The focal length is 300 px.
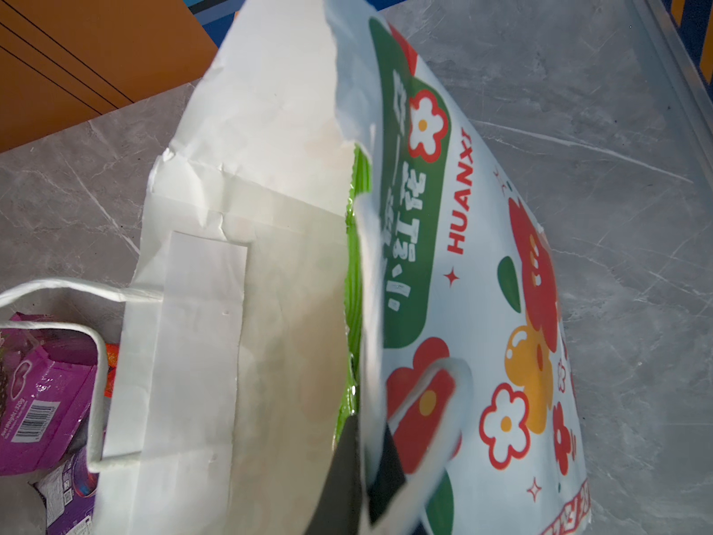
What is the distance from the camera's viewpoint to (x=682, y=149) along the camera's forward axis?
289 millimetres

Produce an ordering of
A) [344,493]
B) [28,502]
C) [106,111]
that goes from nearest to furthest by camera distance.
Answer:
[344,493], [28,502], [106,111]

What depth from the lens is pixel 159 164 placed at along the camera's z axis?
0.16 metres

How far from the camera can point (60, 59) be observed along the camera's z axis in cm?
46.0

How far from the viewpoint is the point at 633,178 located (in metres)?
0.29

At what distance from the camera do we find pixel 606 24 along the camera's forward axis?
13.08 inches

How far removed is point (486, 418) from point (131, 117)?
657 millimetres

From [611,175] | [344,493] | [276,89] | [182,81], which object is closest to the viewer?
[344,493]

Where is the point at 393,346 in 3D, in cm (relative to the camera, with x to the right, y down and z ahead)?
(1.3, 2.6, 10.5)

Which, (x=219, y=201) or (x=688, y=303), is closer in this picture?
(x=219, y=201)

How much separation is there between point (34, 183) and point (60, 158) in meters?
0.06

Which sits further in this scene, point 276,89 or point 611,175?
point 611,175

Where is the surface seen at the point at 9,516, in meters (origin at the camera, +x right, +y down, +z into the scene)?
(-0.455, 0.306, 0.417)

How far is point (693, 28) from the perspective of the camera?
1.108ft

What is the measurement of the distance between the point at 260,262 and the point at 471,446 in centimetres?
15.3

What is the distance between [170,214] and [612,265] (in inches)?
14.74

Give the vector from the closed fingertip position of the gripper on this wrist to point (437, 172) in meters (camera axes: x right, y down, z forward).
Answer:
(0.033, -0.086, 0.030)

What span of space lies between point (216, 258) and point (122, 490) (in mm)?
110

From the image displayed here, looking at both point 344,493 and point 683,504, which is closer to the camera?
point 344,493

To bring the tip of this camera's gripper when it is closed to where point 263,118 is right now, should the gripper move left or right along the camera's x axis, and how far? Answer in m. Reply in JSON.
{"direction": "left", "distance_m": 0.045}

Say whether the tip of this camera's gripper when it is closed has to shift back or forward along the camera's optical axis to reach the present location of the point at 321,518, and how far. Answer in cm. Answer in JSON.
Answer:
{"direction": "back", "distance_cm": 3.6}

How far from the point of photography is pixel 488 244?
138 millimetres

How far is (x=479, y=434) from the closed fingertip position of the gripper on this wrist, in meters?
0.05

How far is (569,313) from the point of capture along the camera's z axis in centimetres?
28.8

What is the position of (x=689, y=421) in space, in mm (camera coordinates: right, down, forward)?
(283, 122, 250)

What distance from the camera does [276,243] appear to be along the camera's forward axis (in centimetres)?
20.4

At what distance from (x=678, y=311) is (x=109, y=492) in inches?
16.65
